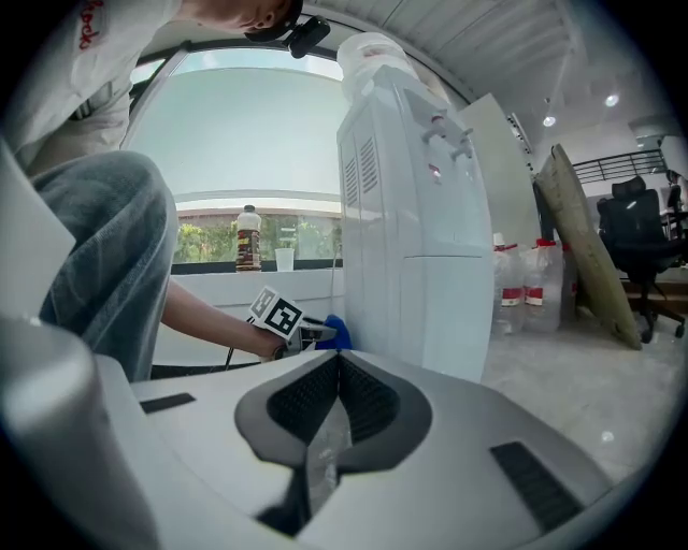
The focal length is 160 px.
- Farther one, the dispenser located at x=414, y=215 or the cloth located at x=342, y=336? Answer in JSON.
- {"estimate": "cloth"}
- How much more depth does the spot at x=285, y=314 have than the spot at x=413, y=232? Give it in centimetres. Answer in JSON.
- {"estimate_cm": 6.1}
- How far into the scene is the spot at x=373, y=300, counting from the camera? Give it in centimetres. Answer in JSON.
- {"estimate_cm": 31.6}
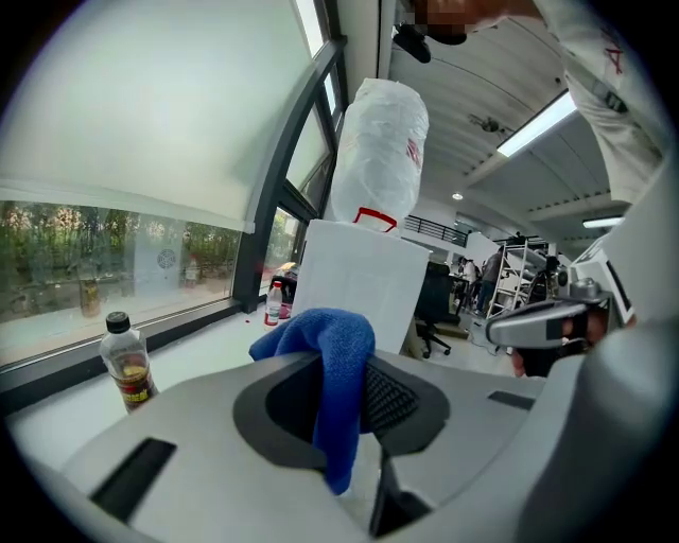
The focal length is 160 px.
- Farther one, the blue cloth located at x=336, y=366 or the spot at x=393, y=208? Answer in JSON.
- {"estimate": "spot at x=393, y=208"}
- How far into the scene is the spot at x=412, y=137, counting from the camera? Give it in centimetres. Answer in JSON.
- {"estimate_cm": 32.9}
